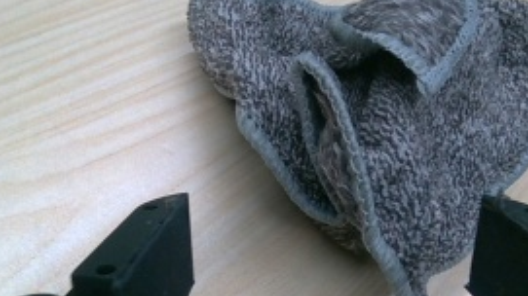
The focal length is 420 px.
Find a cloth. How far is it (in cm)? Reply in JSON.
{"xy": [390, 104], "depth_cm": 13.3}
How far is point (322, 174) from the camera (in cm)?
13.7
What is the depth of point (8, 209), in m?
0.138
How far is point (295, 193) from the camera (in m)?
0.151
